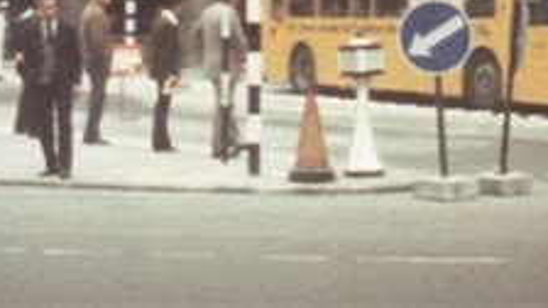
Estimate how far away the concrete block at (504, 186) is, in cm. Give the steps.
Edges: (477, 185), (532, 185)
Real size ≈ 37.6 cm
Size in pixels = 532 − 477 = 55 px
Focal length ≈ 1610 px
Depth = focal length × real size ÷ size in pixels = 1610 × 37.6 ÷ 55 = 1100.7 cm
